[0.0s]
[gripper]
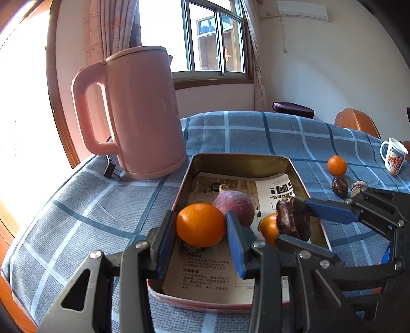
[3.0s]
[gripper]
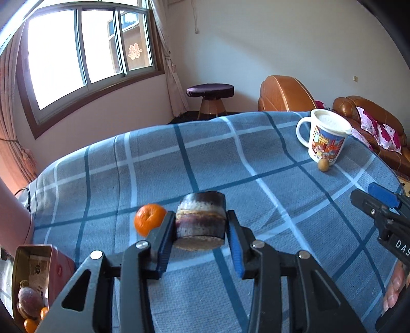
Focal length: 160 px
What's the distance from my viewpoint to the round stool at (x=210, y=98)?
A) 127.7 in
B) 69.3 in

B) 69.3 in

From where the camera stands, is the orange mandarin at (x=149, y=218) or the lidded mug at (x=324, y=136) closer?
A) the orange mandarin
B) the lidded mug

A) the orange mandarin

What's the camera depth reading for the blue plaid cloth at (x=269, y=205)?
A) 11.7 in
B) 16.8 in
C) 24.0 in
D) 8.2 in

D) 8.2 in

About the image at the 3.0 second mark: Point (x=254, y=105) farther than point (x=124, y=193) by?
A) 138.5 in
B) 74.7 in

B) 74.7 in

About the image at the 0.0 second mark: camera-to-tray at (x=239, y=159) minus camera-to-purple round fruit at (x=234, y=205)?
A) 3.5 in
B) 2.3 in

A) 3.5 in

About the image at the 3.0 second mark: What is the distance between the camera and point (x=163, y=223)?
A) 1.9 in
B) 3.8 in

B) 3.8 in

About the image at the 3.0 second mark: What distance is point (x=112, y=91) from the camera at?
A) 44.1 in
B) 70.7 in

A) 44.1 in

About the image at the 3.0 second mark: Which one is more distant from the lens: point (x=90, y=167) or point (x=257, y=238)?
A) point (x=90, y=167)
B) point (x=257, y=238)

A) point (x=90, y=167)

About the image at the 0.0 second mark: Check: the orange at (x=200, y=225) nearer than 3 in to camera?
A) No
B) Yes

A) No

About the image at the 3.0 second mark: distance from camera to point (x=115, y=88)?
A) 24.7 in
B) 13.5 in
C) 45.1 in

C) 45.1 in

